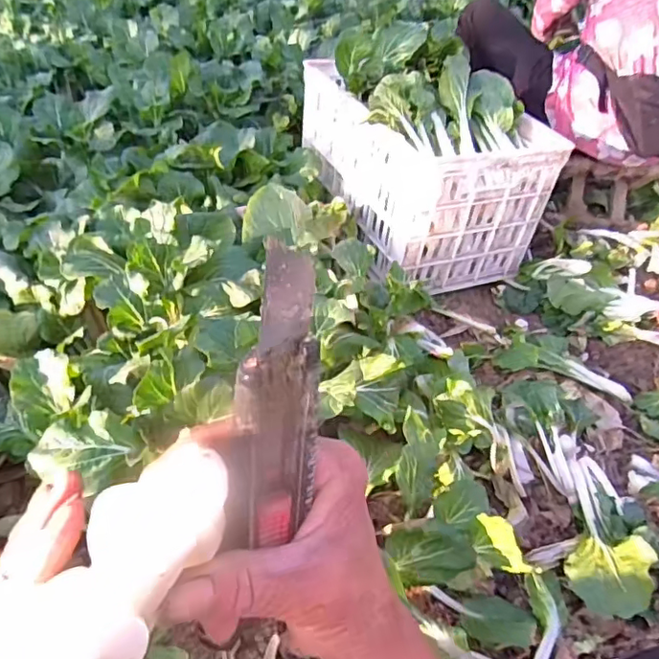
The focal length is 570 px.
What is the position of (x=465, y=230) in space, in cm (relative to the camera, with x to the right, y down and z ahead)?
(26.2, -19.0, 108.6)

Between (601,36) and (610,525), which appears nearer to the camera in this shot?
(610,525)

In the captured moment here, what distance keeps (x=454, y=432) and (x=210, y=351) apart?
35.3cm

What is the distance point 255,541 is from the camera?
8.27 inches

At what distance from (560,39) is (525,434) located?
4.211 ft

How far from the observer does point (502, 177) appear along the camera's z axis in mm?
1038

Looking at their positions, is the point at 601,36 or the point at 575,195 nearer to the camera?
the point at 601,36

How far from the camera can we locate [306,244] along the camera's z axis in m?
0.930

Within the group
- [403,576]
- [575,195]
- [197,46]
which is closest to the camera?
[403,576]

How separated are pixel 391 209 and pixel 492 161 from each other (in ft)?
0.649

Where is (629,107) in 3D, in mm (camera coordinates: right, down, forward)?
(580, -428, 1087)

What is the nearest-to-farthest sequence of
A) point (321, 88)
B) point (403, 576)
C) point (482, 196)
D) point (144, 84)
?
point (403, 576), point (482, 196), point (321, 88), point (144, 84)

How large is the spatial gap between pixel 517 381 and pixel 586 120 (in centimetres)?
58.3

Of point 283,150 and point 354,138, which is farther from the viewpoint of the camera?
point 283,150

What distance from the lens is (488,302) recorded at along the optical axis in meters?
1.196

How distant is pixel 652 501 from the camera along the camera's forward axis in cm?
78.1

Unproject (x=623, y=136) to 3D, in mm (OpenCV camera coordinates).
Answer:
(591, -388, 1135)

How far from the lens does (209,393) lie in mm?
707

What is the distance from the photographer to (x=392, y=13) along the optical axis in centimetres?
201.0

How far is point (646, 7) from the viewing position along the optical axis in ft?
3.595

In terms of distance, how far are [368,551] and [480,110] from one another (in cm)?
101.4

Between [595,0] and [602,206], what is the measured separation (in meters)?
0.440

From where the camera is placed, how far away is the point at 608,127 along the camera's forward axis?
1141mm
